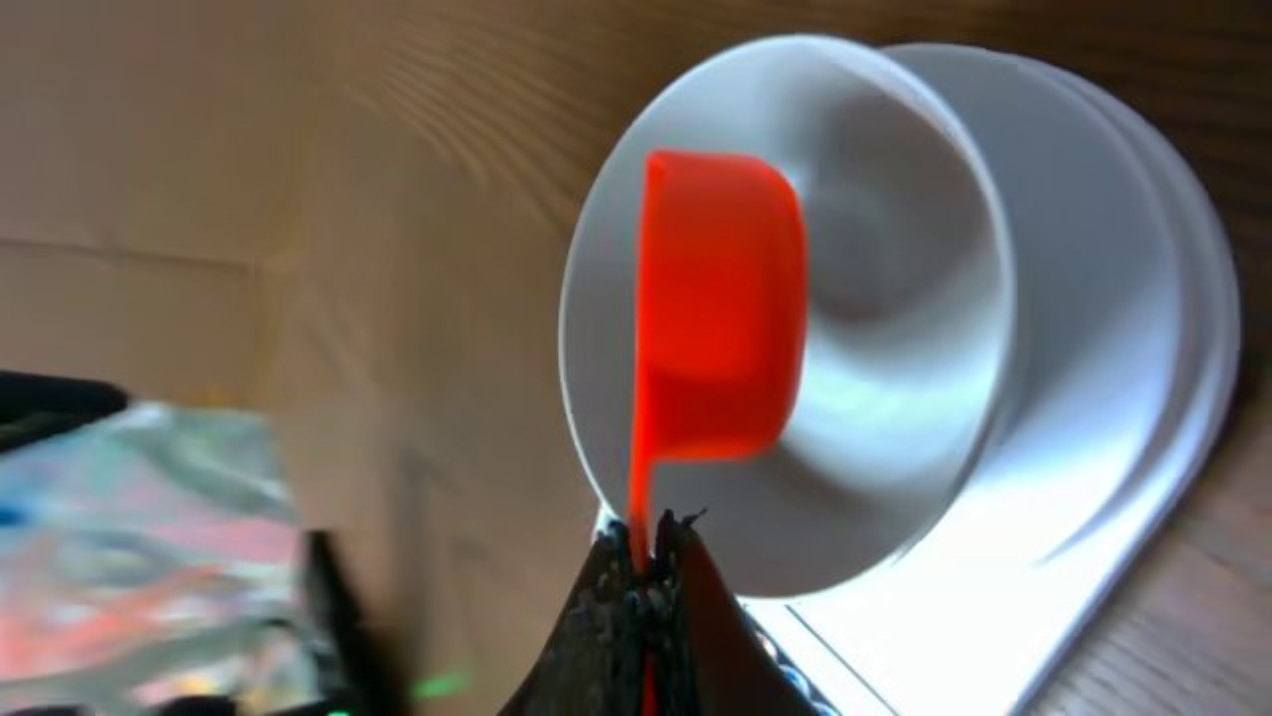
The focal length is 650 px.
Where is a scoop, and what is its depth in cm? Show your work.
Location: (722, 275)
Opposite edges: (637, 360), (800, 366)
Size in pixels = sqrt((800 - 637)^2 + (366 - 360)^2) = 163 px
Real size ≈ 2.7 cm
Depth = focal length * real size / size in pixels = 650 * 2.7 / 163 = 10.8 cm
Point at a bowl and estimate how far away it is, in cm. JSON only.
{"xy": [801, 100], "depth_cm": 14.5}
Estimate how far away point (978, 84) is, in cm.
14.2
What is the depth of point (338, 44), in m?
0.653
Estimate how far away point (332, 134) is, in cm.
65.4
